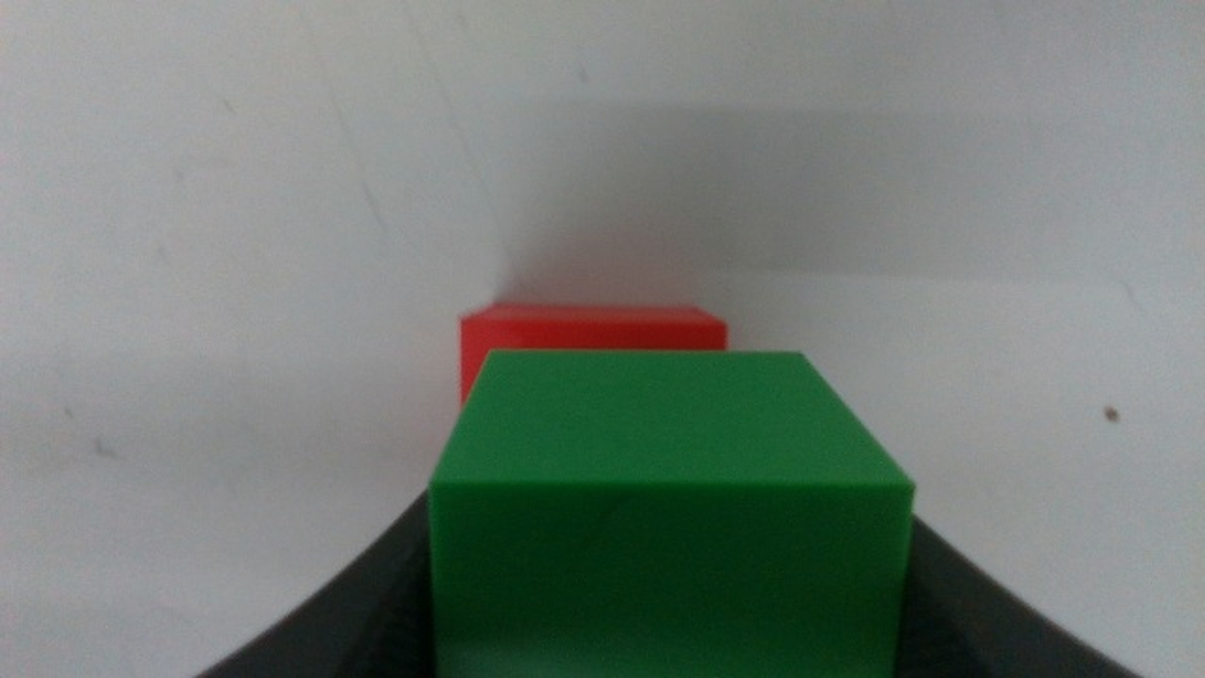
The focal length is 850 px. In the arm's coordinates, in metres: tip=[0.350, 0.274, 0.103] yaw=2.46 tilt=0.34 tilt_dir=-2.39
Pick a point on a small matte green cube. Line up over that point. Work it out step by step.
Small matte green cube: at (671, 496)
Going straight down, the gripper lands at: (642, 573)
Gap right in the image ≈ 0.002 m
Gap up in the image ≈ 0.015 m
Image right, in the arm's axes = (cos(yaw), sin(yaw)) = (cos(2.46), sin(2.46)) = (-0.777, 0.630)
Image up, in the arm's axes = (-sin(yaw), cos(yaw)) = (-0.630, -0.777)
Move = gap right × image right + gap up × image up = 0.002 × (-0.777, 0.630) + 0.015 × (-0.630, -0.777) = (-0.011, -0.010) m
Target = tip + move = (0.350, 0.274) + (-0.011, -0.010) = (0.339, 0.264) m
Distance to move = √((-0.011)² + (-0.010)²) = 0.015 m
Lined up to begin with (within 0.02 m)? 0.015 < 0.02, so yes
